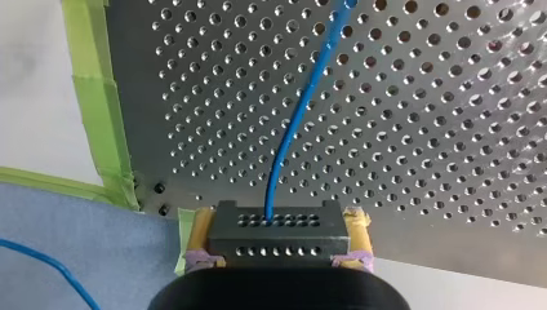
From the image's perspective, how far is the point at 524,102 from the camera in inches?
10.95

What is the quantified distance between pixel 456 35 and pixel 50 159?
0.40 meters

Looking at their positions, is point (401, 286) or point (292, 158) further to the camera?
point (401, 286)

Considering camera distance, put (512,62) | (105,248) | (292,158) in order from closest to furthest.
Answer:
(512,62) < (292,158) < (105,248)

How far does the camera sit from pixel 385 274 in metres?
0.41

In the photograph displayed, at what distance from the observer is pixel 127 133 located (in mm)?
375

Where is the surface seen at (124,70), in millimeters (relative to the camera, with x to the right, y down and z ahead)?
(-130, -82, 337)

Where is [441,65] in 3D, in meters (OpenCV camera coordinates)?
(0.118, -0.071, 0.276)

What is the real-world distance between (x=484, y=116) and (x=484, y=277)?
0.571 ft

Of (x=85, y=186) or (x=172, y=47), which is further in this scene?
(x=85, y=186)

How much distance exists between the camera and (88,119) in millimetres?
375

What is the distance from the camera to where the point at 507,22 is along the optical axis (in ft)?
0.83

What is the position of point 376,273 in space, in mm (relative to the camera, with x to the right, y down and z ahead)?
(107, 114, 414)

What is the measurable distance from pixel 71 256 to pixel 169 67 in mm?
318

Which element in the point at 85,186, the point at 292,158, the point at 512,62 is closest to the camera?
the point at 512,62

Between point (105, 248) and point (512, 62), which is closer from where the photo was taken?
point (512, 62)

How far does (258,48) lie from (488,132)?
186 millimetres

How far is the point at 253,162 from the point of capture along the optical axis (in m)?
0.36

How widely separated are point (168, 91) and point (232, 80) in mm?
61

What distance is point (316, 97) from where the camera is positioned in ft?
1.02

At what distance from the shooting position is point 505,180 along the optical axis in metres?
0.32

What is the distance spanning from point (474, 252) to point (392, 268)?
79 millimetres

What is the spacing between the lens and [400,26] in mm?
268
